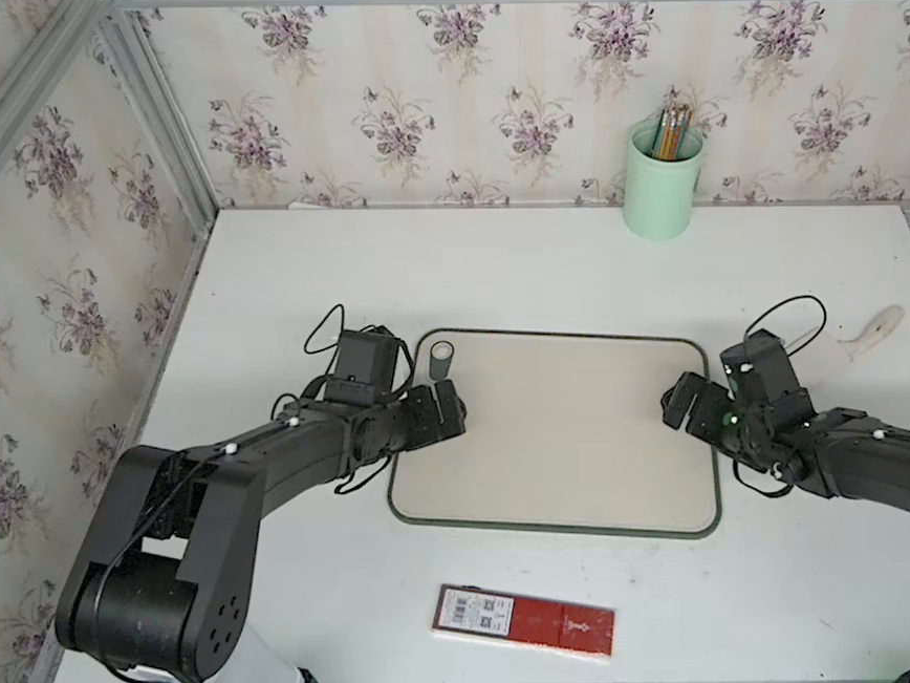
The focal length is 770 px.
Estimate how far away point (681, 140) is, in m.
1.127
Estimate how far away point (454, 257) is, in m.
1.270
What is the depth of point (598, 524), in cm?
89.2
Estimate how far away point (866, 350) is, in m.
1.050
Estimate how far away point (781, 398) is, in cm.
74.2
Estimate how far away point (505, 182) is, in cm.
124.0
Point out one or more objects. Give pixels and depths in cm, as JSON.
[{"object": "mint green utensil cup", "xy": [659, 193], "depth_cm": 114.0}, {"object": "red rectangular box", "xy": [560, 624], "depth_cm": 81.2}, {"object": "wooden chopsticks in cup", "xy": [673, 123], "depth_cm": 110.7}]
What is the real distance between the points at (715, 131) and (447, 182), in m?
0.431
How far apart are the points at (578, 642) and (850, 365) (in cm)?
52.0
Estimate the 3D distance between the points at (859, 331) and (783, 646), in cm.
45.8
